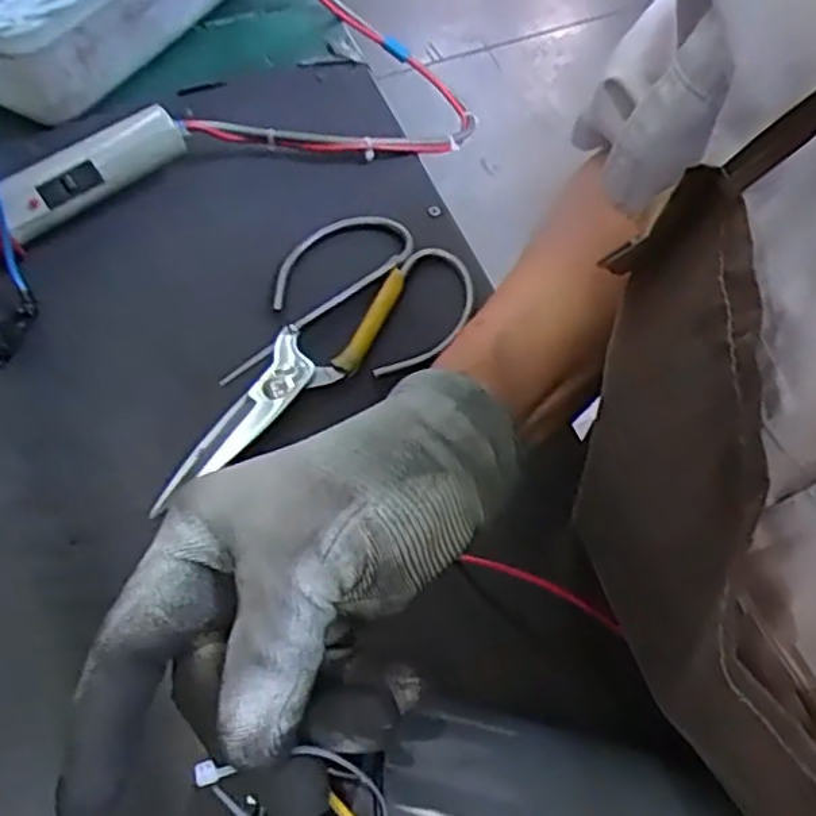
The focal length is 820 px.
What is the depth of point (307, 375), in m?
0.412
